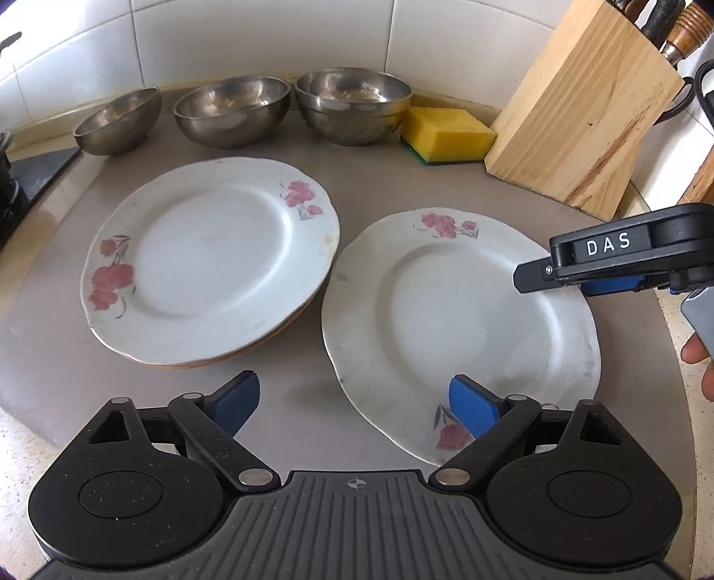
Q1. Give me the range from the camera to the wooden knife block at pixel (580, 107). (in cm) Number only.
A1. 20.1

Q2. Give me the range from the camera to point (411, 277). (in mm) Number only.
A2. 199

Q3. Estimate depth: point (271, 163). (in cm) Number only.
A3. 23.2

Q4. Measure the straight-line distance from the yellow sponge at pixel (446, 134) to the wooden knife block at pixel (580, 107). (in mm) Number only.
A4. 131

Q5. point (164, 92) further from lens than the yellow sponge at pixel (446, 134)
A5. Yes

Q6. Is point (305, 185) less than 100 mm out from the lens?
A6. No

